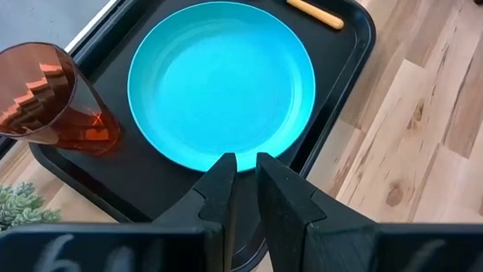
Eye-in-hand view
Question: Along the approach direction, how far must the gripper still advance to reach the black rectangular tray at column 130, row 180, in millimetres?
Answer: 222 mm

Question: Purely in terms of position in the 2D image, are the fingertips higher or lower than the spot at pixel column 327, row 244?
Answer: higher

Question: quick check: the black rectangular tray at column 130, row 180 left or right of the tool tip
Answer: left

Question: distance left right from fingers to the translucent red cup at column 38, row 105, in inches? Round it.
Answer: left by 8 in

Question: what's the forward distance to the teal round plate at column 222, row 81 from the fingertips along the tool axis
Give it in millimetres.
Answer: 311 mm

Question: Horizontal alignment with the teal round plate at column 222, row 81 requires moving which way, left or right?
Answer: left

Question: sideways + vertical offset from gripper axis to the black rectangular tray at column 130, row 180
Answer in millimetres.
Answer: left by 132 mm, down by 148 mm

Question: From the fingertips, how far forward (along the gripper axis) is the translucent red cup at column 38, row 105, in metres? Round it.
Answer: 0.18 m

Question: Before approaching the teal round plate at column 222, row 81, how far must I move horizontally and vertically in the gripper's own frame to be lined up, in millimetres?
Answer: left by 12 mm, down by 36 mm

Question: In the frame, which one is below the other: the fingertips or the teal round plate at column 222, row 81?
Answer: the fingertips

